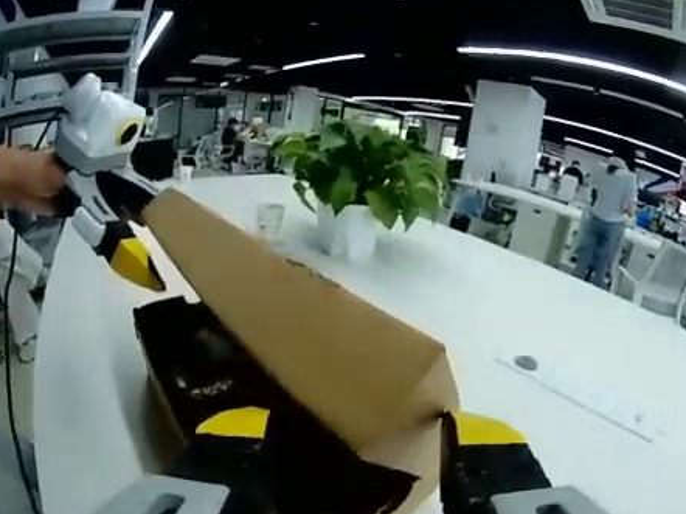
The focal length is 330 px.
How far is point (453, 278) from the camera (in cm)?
70.8
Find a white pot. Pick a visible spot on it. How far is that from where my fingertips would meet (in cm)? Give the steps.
Where the fingertips would meet: at (385, 391), depth ≈ 12.8 cm
White pot: at (346, 235), depth ≈ 70.5 cm
Forward = object depth - fingertip depth = 70.5 - 12.8 = 57.7 cm
Right of the fingertips ≈ -3.6 cm
Down from the fingertips ≈ -10.4 cm
Total distance = √(forward² + right² + down²) = √(57.7² + (-3.6)² + (-10.4)²) = 58.7 cm
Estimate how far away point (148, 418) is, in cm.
25.1
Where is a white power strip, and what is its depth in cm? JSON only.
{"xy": [581, 393], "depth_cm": 36.3}
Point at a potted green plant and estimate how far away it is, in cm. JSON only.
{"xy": [370, 180], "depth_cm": 63.6}
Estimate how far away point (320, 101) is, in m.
5.712
